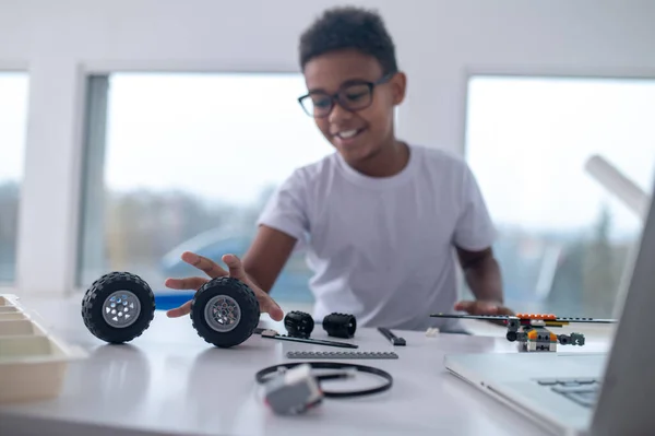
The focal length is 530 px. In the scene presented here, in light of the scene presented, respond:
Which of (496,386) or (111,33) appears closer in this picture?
(496,386)

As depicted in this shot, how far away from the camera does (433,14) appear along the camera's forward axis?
246 cm

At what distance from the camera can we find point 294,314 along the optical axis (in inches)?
35.0

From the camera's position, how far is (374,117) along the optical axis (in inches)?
60.2

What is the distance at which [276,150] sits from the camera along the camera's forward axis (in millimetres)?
2613

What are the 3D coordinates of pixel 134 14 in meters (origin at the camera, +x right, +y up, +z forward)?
(-0.96, 1.01, 2.65)

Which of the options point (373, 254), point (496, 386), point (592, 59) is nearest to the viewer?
point (496, 386)

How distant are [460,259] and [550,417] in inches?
51.0

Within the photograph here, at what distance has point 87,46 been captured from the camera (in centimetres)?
268

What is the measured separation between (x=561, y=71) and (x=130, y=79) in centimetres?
210

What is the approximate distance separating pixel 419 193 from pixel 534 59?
1256 millimetres

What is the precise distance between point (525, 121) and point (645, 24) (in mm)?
659

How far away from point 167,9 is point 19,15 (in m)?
0.80

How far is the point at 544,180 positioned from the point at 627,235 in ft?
1.42

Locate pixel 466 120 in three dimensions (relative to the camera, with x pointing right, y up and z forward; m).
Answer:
(0.64, 0.45, 2.46)

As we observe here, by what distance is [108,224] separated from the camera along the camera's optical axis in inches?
109

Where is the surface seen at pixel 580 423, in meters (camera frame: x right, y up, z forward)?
(0.19, -0.15, 0.40)

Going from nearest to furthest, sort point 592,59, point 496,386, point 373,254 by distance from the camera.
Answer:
point 496,386, point 373,254, point 592,59

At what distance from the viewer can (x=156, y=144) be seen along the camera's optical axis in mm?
2703

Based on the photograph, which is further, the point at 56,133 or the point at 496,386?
the point at 56,133

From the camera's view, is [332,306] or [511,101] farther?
[511,101]

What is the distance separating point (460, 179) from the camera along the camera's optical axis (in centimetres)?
161

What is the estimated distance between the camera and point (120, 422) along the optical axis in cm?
43
